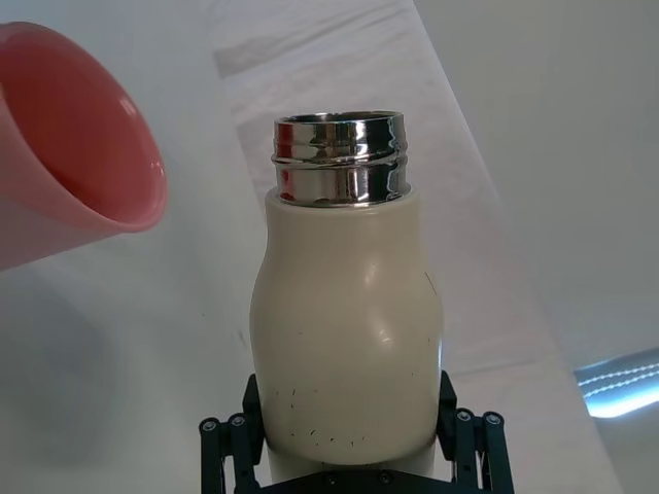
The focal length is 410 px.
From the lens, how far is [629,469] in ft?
2.110

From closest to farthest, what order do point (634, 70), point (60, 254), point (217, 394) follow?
point (60, 254)
point (217, 394)
point (634, 70)

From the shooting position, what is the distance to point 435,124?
1.865ft

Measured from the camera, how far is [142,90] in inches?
13.61

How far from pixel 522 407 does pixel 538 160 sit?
1.229 feet

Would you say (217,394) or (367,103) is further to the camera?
(367,103)

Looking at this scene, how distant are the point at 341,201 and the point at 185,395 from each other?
0.654 ft

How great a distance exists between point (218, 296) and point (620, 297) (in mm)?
632

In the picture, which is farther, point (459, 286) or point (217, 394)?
point (459, 286)

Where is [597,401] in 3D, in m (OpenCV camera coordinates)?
(0.433, 0.243, 0.658)

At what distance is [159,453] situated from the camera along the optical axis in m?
0.216

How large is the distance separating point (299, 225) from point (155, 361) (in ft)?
0.560

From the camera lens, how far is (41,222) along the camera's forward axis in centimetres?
11.4

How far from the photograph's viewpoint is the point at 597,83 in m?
0.611

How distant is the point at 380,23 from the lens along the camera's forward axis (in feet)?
1.977

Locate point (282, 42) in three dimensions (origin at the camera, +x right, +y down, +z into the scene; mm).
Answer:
(-79, -330, 630)

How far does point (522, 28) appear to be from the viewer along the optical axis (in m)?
0.614

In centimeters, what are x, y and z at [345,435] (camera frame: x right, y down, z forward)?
(0.4, 6.0, 13.3)

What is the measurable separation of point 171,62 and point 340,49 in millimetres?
276

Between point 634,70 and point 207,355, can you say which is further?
point 634,70

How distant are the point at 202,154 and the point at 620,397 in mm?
727

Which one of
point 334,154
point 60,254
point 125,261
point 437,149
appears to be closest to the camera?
point 334,154

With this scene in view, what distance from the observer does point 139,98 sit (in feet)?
1.104
